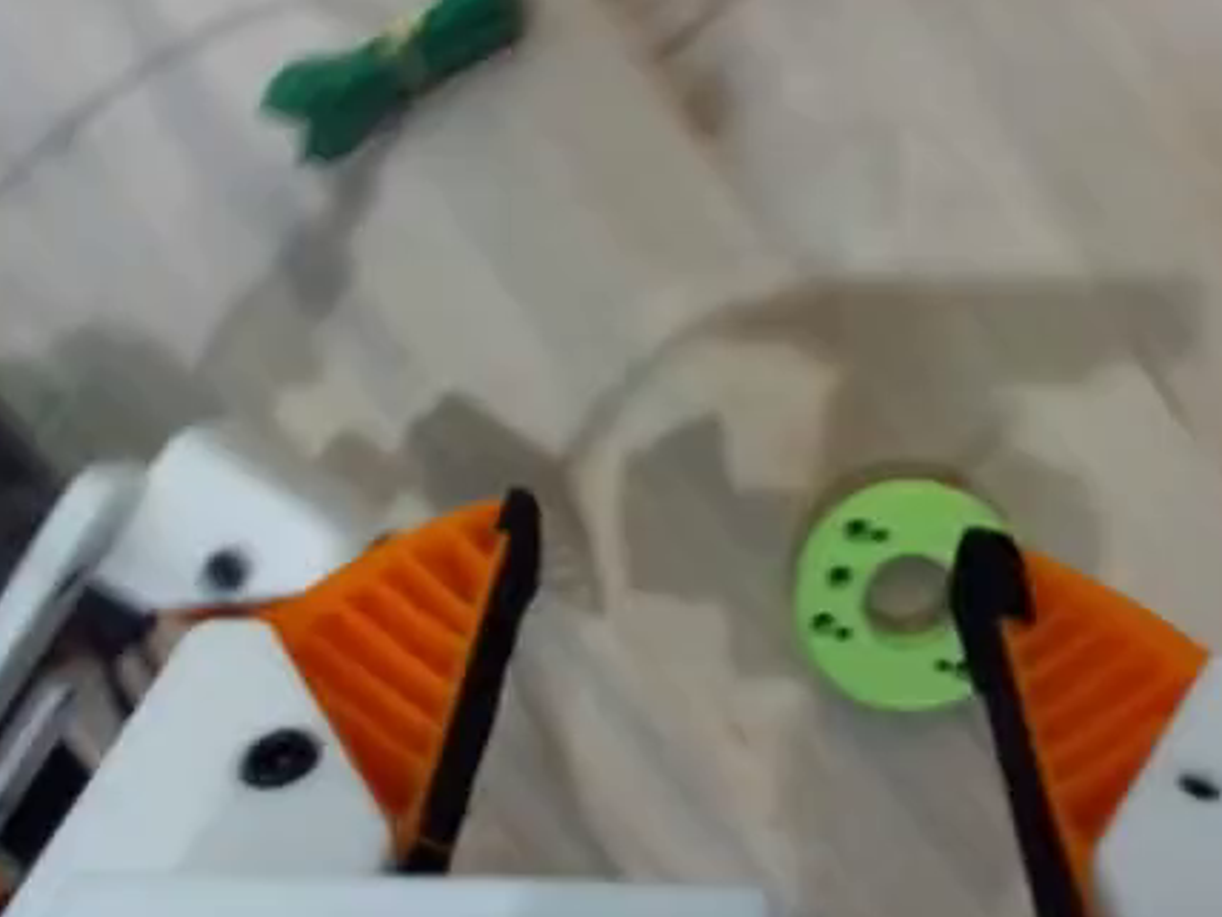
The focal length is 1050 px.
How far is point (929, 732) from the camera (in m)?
0.420
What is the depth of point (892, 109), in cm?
38.2
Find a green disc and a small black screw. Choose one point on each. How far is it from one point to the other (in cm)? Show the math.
Green disc: at (872, 578), depth ≈ 40.3 cm
Small black screw: at (224, 567), depth ≈ 25.1 cm
Offset in the image plane ≈ 17.7 cm
Depth offset = 40.3 - 25.1 = 15.2 cm
Distance = √(offset in the image plane² + depth offset²) = √(17.7² + 15.2²) = 23.3 cm
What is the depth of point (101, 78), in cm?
40.1
